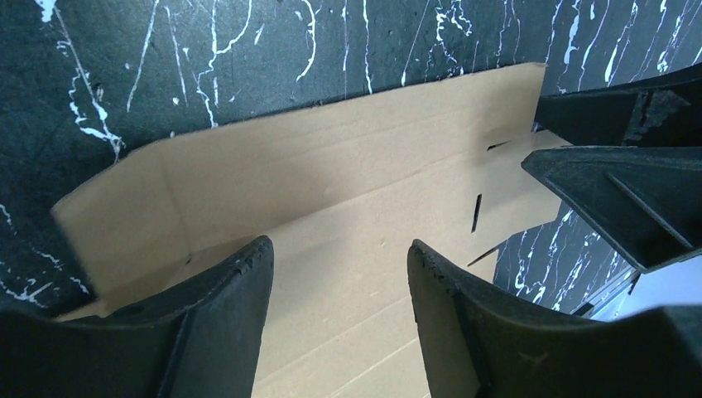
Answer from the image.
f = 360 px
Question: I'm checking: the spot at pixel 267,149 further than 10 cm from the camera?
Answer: yes

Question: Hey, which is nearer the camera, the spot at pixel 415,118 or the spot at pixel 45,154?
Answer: spot at pixel 45,154

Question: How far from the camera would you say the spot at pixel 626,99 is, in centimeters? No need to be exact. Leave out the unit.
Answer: 20

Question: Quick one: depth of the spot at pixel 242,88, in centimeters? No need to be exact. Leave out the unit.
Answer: 12

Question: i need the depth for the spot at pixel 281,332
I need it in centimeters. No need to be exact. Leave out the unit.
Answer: 18

